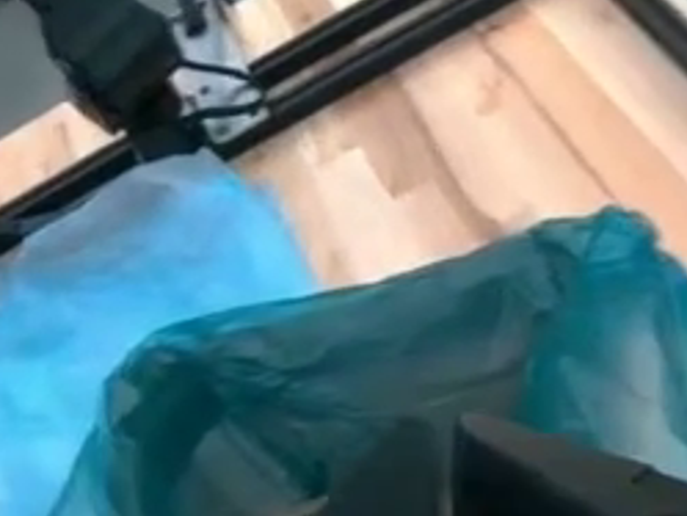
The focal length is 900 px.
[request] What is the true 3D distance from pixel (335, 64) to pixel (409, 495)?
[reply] 27.8 inches
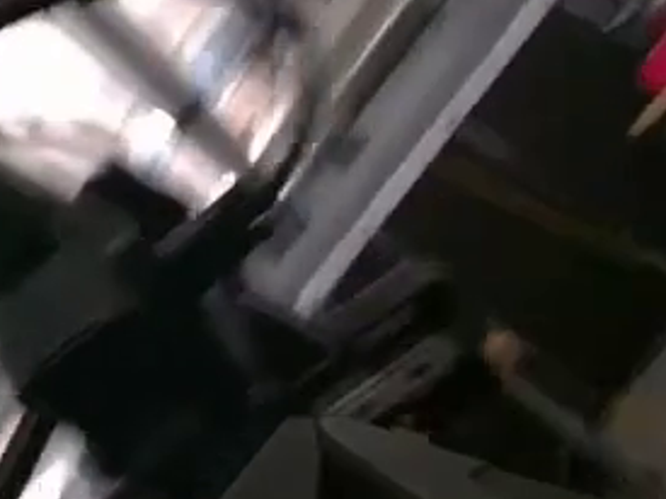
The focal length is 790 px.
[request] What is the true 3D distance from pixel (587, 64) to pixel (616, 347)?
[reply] 64.0 inches
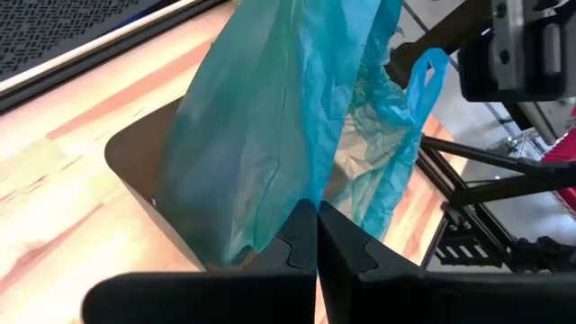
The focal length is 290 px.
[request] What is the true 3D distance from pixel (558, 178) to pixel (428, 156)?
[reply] 10.1 inches
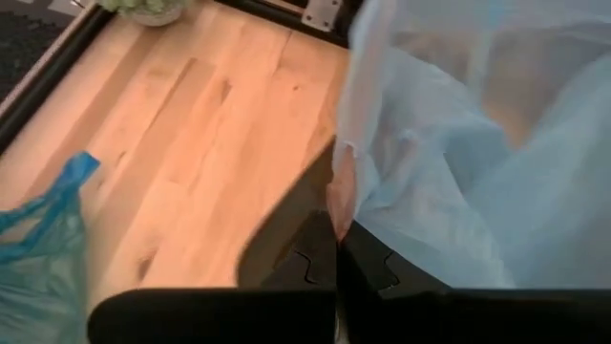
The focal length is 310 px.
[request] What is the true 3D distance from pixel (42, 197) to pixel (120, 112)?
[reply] 6.0 inches
